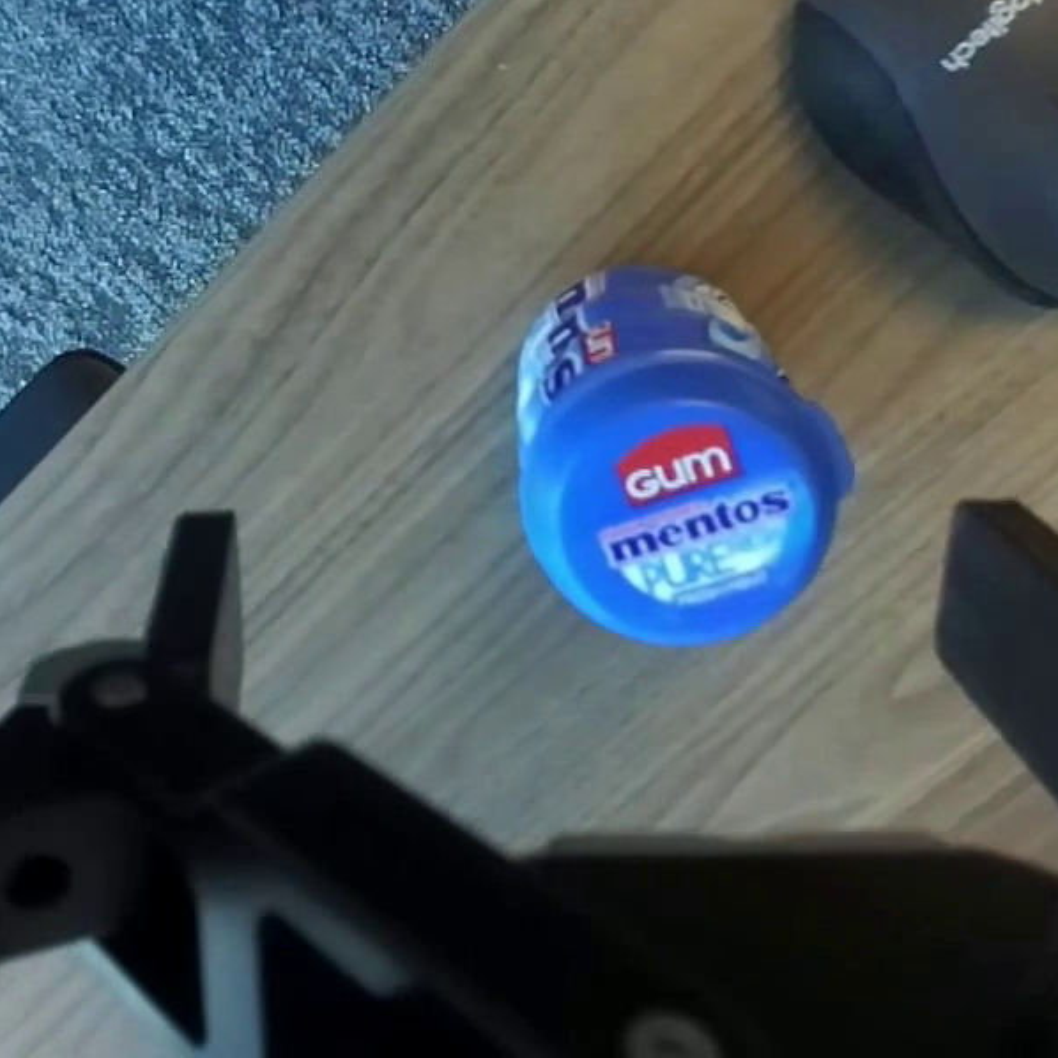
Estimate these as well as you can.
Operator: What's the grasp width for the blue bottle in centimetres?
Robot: 5 centimetres.
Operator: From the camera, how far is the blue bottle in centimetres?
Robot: 22 centimetres.
